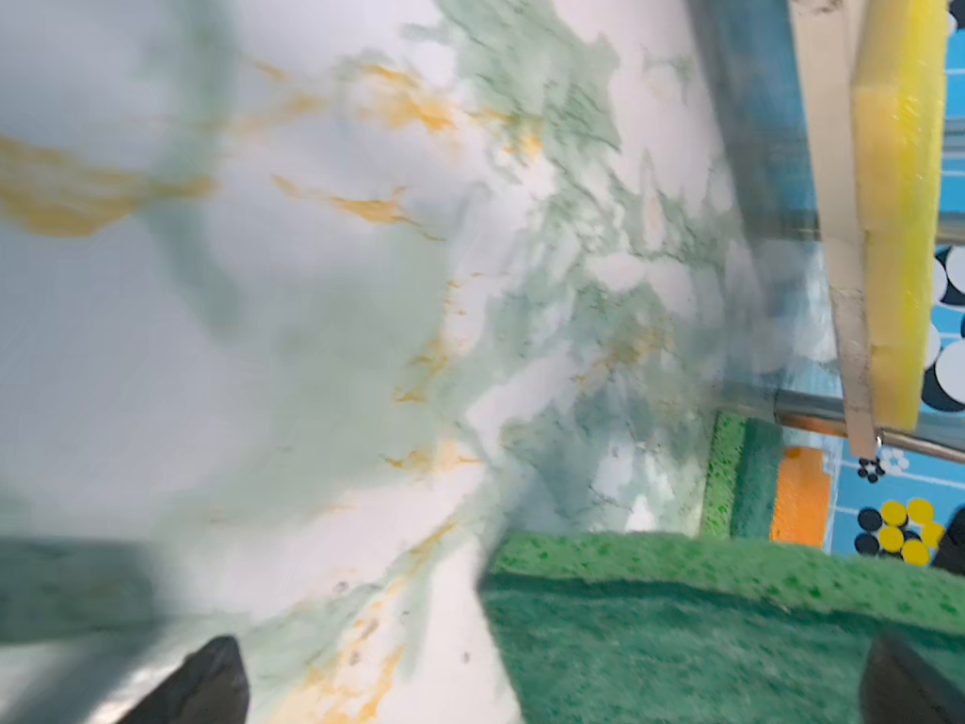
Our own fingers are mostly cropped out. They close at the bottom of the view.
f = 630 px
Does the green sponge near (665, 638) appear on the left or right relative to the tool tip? right
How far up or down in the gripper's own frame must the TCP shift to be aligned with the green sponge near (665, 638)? down: 5.3 cm
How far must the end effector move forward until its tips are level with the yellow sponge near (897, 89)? 14.9 cm
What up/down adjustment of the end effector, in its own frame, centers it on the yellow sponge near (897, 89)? up: 5.4 cm
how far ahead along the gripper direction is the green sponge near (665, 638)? 4.5 cm
